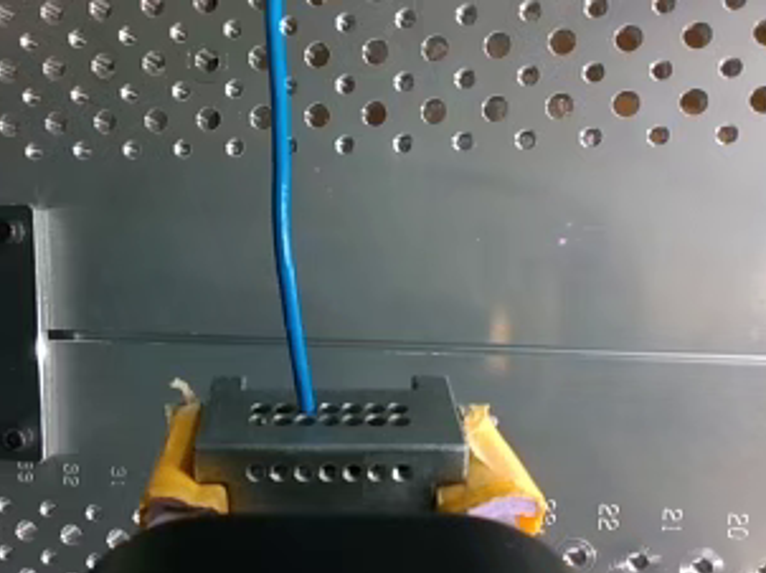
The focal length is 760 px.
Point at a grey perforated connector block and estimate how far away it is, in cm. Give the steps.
Location: (358, 457)
Edges: (199, 444), (465, 444)
Span in the image = 465 - 199 = 266 px
True span ~ 4.0 cm
Distance from the camera = focal length * true span / span in the image = 760 * 4.0 / 266 = 11.4 cm
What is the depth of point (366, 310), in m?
0.269
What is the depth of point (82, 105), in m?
0.284
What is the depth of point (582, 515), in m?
0.260
